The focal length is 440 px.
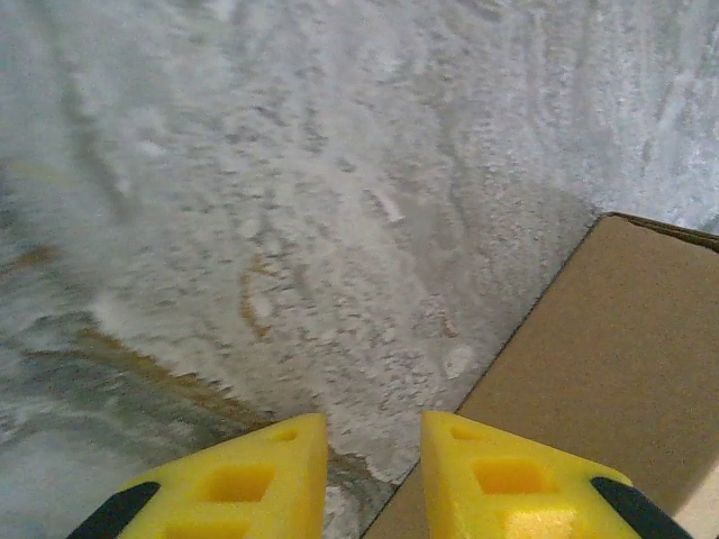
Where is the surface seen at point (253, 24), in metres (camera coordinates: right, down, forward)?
(-0.015, -0.032, 0.057)

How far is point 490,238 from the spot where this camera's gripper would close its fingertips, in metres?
0.052

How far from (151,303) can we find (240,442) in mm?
29

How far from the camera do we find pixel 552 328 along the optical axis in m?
0.118

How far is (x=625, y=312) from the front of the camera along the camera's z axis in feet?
0.352

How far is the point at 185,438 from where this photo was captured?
78mm

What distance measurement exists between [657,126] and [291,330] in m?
0.119

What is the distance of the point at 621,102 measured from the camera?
0.111m

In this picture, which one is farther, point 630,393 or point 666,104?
point 666,104

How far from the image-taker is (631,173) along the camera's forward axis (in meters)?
0.128

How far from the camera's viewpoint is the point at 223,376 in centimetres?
7.7

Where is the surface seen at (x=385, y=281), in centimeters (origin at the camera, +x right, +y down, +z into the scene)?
(0.4, 0.2, 8.9)

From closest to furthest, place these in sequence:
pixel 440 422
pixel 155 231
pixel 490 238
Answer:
pixel 155 231
pixel 440 422
pixel 490 238

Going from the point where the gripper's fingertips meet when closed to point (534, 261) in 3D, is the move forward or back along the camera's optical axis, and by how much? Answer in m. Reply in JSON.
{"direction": "forward", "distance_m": 0.025}

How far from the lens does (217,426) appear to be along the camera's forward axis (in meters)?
0.081

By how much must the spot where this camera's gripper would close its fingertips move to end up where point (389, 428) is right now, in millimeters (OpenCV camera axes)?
(5, 5, 19)

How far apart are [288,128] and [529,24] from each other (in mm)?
53

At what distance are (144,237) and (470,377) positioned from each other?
0.093m

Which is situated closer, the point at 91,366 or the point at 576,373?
the point at 91,366

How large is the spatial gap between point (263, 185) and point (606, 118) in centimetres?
9.0

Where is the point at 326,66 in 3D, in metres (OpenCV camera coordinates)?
(-0.006, -0.030, 0.064)

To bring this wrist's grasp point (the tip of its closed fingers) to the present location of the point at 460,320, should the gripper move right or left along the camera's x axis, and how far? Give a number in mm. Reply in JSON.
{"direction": "right", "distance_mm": 22}

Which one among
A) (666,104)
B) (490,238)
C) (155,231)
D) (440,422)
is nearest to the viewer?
(155,231)

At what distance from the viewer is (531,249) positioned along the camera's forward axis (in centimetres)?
11.4

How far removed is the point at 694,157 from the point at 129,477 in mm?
184

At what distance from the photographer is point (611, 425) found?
9.8 centimetres

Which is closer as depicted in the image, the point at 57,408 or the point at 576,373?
the point at 57,408
